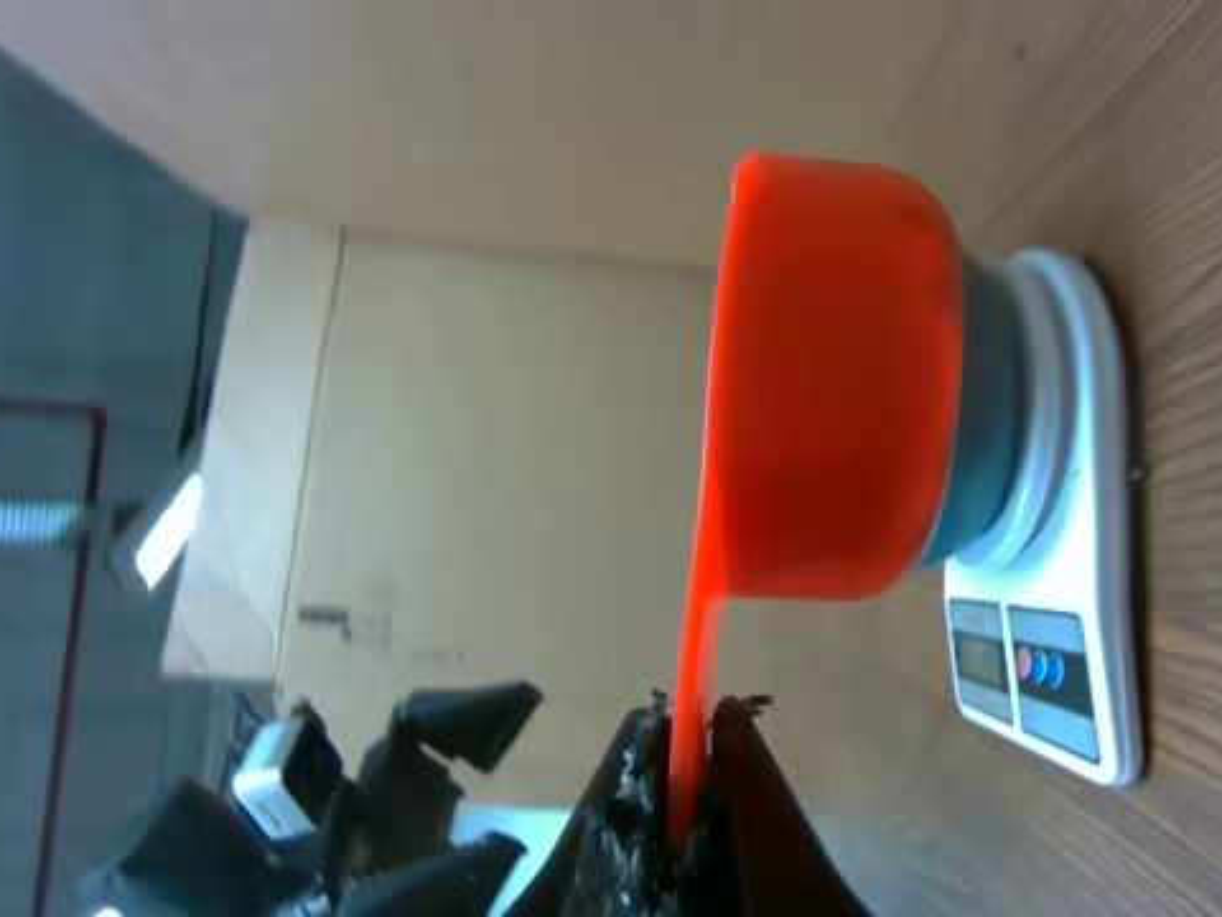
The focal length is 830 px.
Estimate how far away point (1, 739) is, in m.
2.668
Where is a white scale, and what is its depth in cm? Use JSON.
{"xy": [1037, 582], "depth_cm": 34.1}
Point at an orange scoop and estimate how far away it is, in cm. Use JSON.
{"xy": [833, 373], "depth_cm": 9.5}
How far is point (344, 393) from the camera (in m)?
1.097
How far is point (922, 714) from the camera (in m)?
0.537
